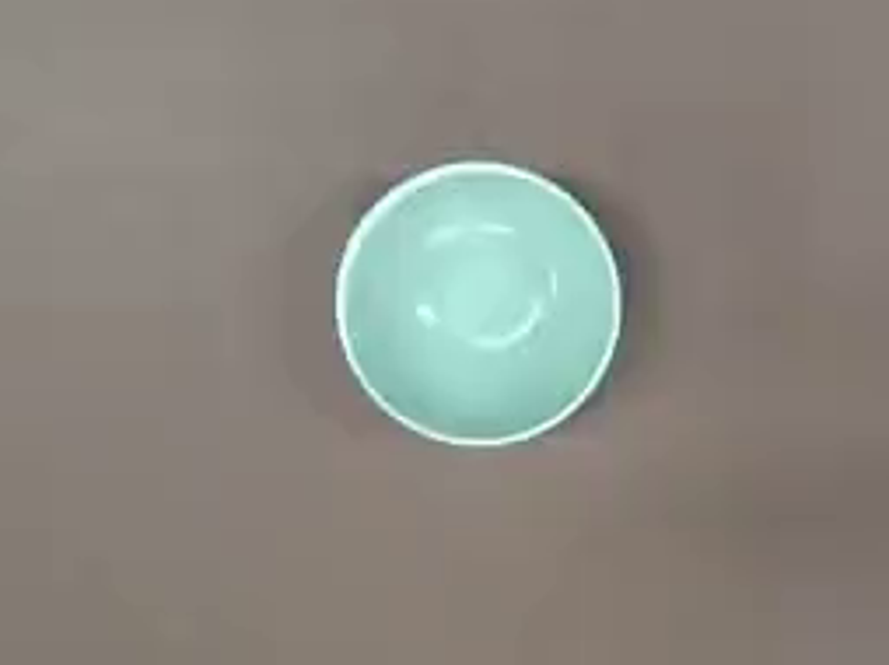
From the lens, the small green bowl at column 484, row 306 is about 62 centimeters away.
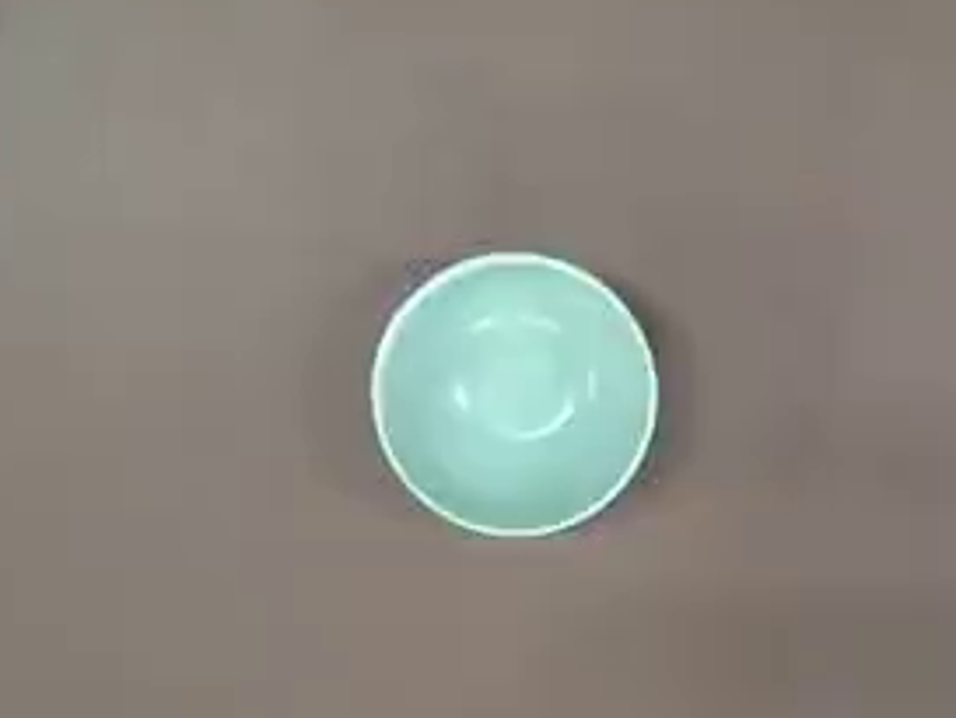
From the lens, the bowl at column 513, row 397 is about 62 centimeters away.
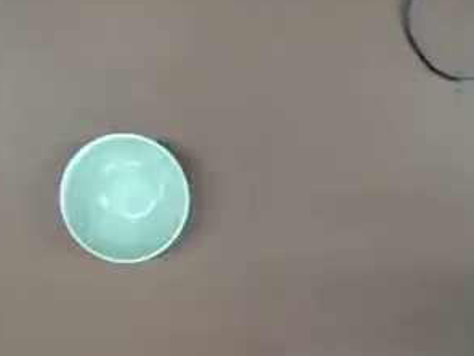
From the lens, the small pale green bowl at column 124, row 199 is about 63 centimeters away.
